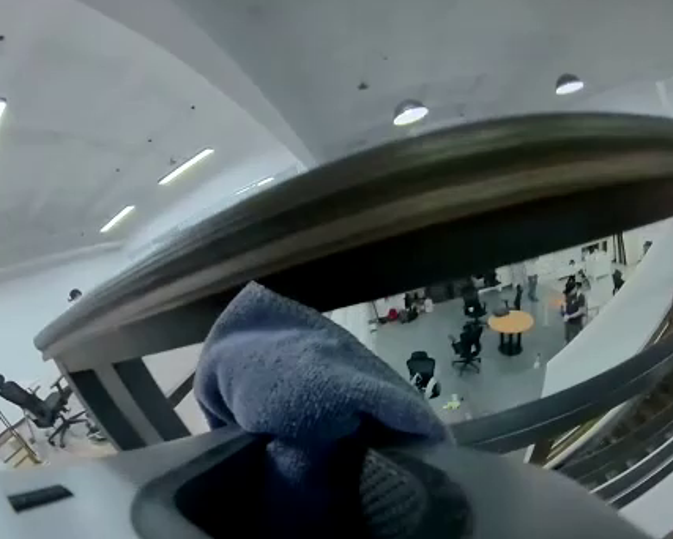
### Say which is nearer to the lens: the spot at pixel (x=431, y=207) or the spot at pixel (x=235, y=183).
the spot at pixel (x=431, y=207)

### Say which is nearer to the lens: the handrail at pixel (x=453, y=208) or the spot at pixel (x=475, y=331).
the handrail at pixel (x=453, y=208)

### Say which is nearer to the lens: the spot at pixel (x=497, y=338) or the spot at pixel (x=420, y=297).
the spot at pixel (x=497, y=338)

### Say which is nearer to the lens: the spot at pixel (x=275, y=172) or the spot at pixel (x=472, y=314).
the spot at pixel (x=275, y=172)

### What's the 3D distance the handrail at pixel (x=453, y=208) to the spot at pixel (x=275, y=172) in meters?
5.60 m

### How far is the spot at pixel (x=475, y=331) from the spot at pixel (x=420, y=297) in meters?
4.03 m

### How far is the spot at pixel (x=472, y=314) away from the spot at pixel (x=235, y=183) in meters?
6.96 m

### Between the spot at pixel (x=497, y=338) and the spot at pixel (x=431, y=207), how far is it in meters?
7.06 m

